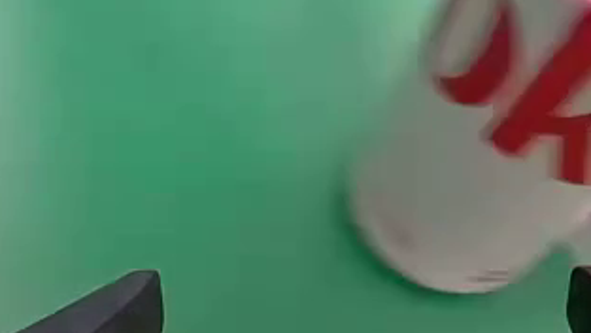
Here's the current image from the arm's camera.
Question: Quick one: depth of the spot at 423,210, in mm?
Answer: About 162 mm.

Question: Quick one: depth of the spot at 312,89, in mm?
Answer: About 232 mm.

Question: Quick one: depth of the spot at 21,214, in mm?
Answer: About 177 mm.

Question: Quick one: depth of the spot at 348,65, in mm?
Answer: About 245 mm.

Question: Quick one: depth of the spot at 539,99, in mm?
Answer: About 121 mm.

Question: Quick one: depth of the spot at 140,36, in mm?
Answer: About 227 mm.

